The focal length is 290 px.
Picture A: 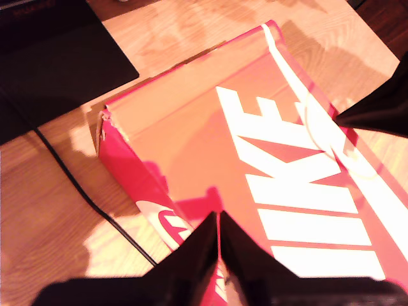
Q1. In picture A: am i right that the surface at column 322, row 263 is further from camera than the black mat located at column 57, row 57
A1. No.

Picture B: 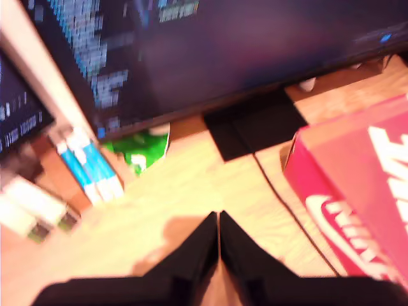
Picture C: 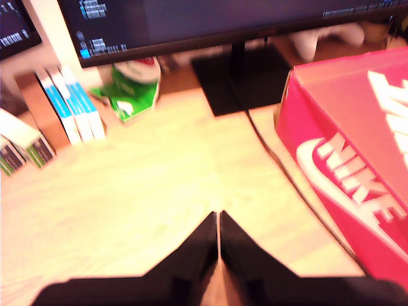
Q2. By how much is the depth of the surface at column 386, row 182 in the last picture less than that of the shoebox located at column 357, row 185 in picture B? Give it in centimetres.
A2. 5.5 cm.

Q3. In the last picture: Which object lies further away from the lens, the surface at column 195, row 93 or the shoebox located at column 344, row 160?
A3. The surface at column 195, row 93.

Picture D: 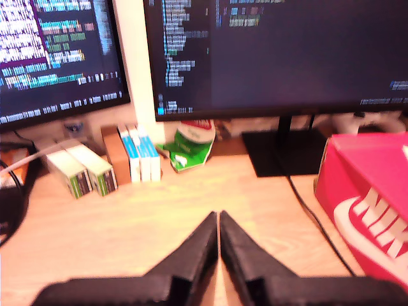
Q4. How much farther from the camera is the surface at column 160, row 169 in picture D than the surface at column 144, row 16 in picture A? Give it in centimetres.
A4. 18.6 cm.

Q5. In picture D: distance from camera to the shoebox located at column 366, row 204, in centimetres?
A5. 36.2 cm.

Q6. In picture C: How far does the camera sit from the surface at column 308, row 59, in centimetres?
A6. 66.9 cm.

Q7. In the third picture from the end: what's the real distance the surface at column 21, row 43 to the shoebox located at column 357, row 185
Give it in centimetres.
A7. 45.4 cm.

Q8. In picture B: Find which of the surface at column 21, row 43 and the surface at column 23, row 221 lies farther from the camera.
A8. The surface at column 23, row 221.

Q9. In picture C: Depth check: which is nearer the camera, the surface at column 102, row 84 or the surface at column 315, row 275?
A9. The surface at column 315, row 275.

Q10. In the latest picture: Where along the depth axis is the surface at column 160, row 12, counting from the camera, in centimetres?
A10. 42.0 cm.

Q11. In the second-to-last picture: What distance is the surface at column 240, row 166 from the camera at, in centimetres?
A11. 48.6 cm.

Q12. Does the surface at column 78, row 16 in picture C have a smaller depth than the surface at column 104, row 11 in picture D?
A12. Yes.

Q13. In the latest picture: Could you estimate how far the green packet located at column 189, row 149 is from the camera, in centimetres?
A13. 59.8 cm.

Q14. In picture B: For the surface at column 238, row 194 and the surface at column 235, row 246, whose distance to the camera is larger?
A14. The surface at column 238, row 194.

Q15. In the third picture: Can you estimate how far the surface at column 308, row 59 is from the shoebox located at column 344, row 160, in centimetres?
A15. 39.5 cm.

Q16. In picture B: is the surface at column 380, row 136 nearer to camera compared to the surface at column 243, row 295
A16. No.

